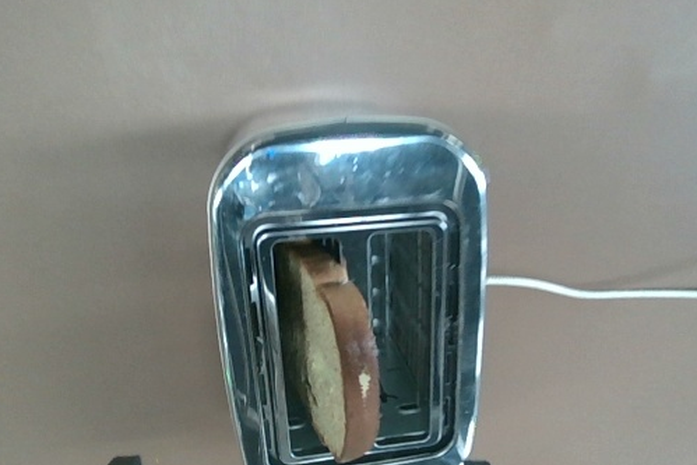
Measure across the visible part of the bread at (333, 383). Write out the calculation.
Physical size ≈ 11.6 cm
Edge pixels: (317, 246), (342, 461)
Size in the image = √((342 - 317)² + (461 - 246)²) = 216 px
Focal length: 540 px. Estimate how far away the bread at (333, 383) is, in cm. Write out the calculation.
Distance from the camera = focal length × physical size / size in the image = 540 × 11.6 / 216 = 29.0 cm
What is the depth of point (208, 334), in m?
0.491
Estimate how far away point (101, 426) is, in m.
0.503
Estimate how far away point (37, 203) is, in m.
0.431
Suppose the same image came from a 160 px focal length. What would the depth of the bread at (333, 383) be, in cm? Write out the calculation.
Distance from the camera = focal length × physical size / size in the image = 160 × 11.6 / 216 = 8.6 cm
